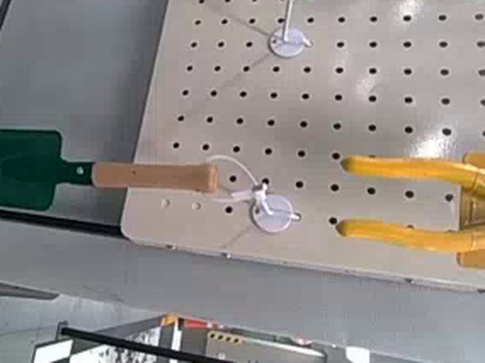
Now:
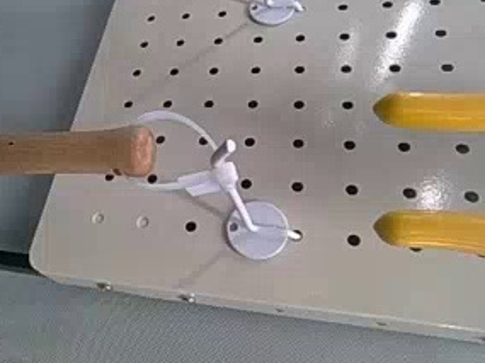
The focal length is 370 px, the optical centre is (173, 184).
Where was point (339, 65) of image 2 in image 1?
[334, 94]
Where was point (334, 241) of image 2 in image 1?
[321, 221]
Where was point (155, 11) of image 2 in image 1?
[197, 38]
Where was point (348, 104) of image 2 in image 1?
[337, 126]
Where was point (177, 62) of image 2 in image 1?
[216, 85]
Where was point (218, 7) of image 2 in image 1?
[246, 38]
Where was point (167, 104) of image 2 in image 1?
[209, 120]
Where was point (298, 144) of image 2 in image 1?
[301, 154]
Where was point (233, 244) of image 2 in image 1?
[257, 222]
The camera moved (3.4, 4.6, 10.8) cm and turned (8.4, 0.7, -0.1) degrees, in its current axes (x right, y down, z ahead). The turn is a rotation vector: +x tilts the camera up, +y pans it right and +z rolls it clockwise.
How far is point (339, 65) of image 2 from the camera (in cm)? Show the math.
In image 1: (334, 94)
Lens distortion: small
Without the rotation = (334, 94) rotated by (-8.4, -0.7, 0.1) degrees = (325, 150)
Parallax in y = 150 - 65 = 85 px
Pixels from centre = 150 - 184 = -34 px
Depth = (focal length * move down - pixels from centre * move ahead) / parallax = (370 * 4.6 - (-34) * 10.8) / 85 = (1702 - (-367.2)) / 85 = 2069.2 / 85 = 24.3 cm
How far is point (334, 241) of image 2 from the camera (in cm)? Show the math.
In image 1: (321, 221)
Lens distortion: small
Without the rotation = (321, 221) rotated by (-8.4, -0.7, 0.1) degrees = (319, 277)
Parallax in y = 277 - 241 = 36 px
Pixels from centre = 277 - 184 = 93 px
Depth = (focal length * move down - pixels from centre * move ahead) / parallax = (370 * 4.6 - 93 * 10.8) / 36 = (1702 - 1004.4) / 36 = 697.6 / 36 = 19.4 cm
